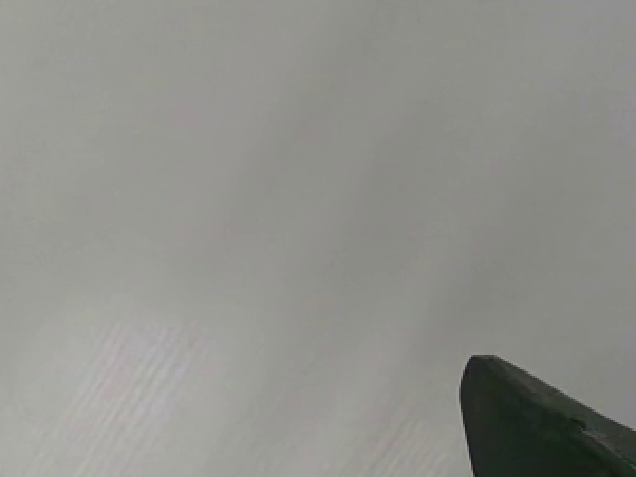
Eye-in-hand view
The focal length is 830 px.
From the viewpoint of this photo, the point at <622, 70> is 33.3 centimetres away.
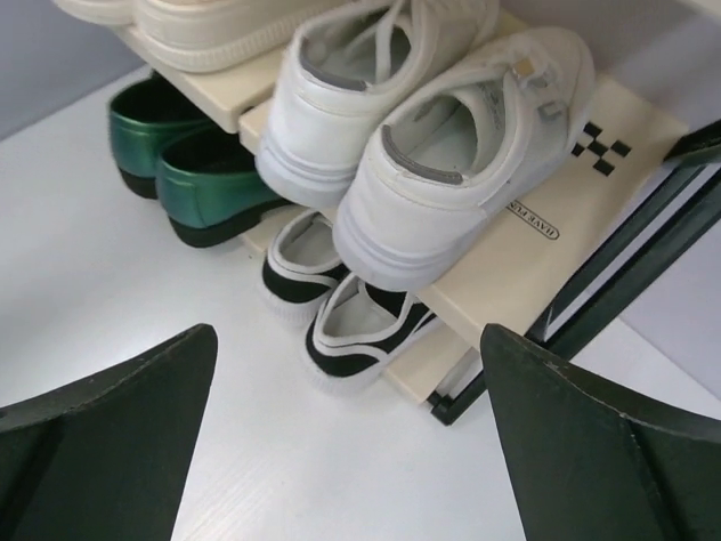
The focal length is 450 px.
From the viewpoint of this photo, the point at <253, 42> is 31.5 centimetres away.
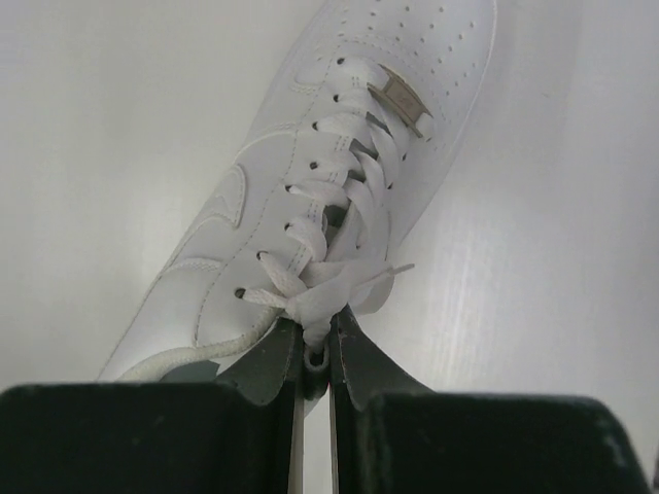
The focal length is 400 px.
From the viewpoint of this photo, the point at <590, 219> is 24.9 centimetres away.
